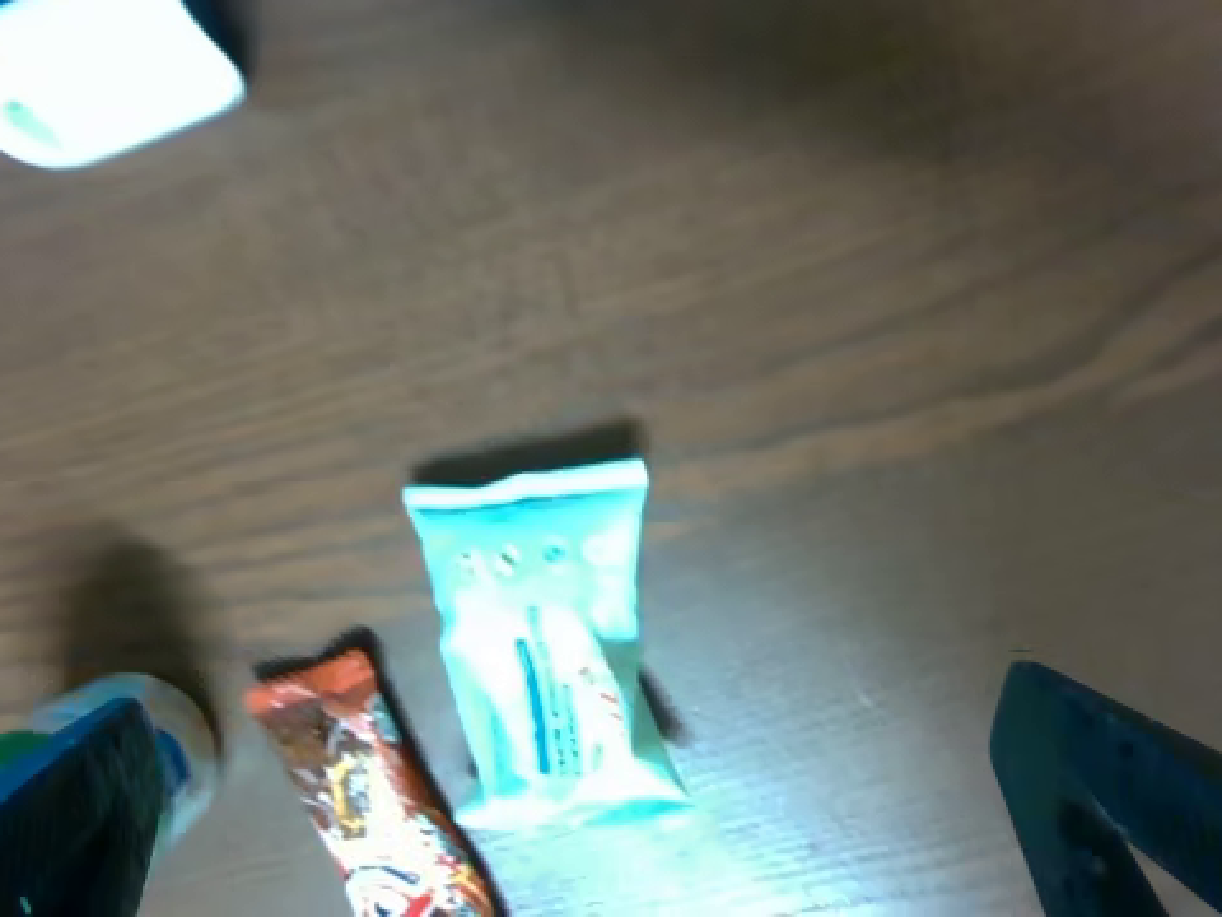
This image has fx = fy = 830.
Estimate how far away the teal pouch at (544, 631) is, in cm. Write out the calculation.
True span ≈ 12.1 cm
Endpoints: (525, 475), (568, 824)
Span in pixels = sqrt((568 - 525)^2 + (824 - 475)^2) = 352 px
Depth = focal length * true span / span in pixels = 830 * 12.1 / 352 = 28.5 cm
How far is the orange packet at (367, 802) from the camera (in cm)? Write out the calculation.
True span ≈ 4.2 cm
Endpoints: (319, 828), (423, 773)
Span in pixels = sqrt((423 - 319)^2 + (828 - 773)^2) = 118 px
Depth = focal length * true span / span in pixels = 830 * 4.2 / 118 = 29.5 cm
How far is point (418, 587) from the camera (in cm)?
31.0
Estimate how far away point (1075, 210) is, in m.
0.283
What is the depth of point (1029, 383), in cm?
28.8
